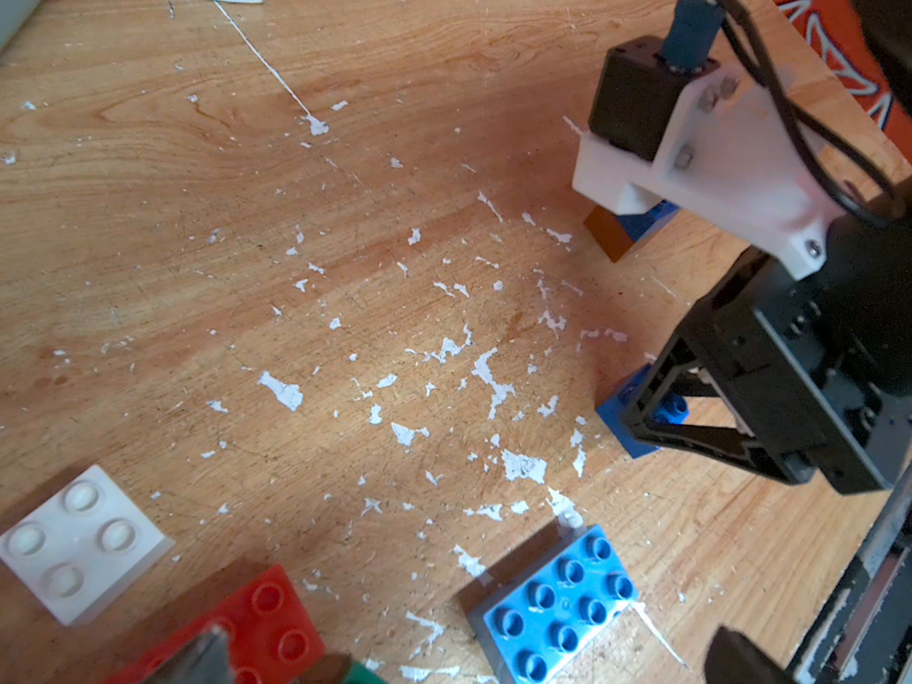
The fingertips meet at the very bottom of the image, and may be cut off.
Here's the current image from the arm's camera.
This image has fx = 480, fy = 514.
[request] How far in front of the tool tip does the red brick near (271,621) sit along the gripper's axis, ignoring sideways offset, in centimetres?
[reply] about 4.4 cm
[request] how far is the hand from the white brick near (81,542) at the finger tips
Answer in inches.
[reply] about 5.0 in
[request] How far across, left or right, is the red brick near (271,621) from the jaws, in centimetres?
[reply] left 6.2 cm
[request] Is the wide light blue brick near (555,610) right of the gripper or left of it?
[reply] right
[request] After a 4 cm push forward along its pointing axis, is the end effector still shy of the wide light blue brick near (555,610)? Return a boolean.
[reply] true
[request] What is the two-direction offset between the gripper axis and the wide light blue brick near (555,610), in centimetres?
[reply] right 3.6 cm / down 7.1 cm
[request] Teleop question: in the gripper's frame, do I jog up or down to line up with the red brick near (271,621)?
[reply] down
